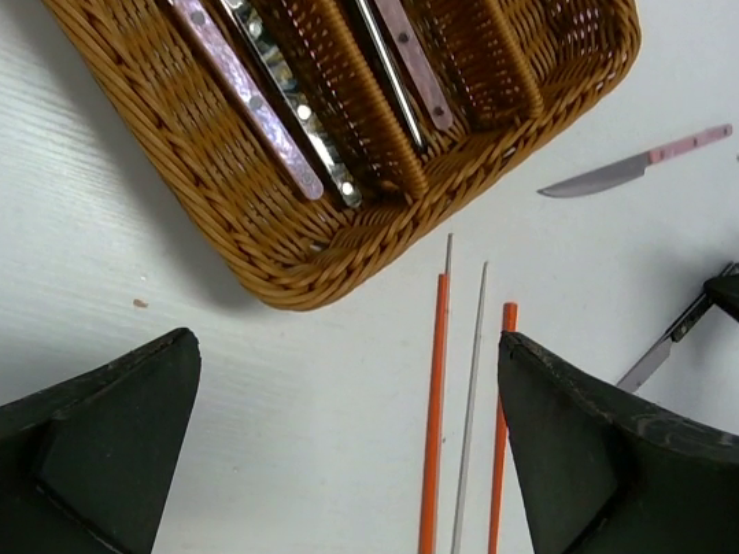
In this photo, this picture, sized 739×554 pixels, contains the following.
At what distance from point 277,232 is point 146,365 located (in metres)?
0.179

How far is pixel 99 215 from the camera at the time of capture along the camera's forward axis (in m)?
0.256

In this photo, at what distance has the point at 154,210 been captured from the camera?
267 millimetres

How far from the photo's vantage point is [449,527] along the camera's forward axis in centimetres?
36.6

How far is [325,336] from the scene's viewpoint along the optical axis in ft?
1.032

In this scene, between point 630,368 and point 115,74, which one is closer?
point 115,74

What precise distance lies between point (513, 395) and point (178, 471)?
214 mm

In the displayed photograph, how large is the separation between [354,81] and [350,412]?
18.8cm

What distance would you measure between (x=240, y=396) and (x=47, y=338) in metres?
0.099

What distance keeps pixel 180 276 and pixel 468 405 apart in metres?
0.208

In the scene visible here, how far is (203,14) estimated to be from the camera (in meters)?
0.255

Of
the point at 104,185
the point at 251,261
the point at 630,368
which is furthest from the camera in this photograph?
the point at 630,368

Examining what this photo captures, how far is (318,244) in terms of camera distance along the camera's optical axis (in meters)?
0.299

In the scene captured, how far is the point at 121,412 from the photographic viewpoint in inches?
4.07

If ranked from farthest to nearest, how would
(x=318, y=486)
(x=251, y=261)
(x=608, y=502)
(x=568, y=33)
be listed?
(x=568, y=33) > (x=318, y=486) > (x=251, y=261) > (x=608, y=502)

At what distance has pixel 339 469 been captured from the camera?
32.4 centimetres

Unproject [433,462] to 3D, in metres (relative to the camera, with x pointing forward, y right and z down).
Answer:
(0.356, 0.043, 0.123)

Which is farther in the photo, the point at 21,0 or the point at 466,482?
the point at 466,482

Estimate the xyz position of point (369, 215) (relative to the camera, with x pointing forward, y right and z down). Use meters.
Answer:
(0.294, 0.000, -0.033)

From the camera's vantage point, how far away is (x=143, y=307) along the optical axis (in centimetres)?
26.8

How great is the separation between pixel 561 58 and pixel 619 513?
1.158ft

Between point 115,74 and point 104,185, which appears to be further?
point 104,185

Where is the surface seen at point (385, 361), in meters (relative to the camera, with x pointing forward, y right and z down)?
(0.335, 0.010, 0.052)
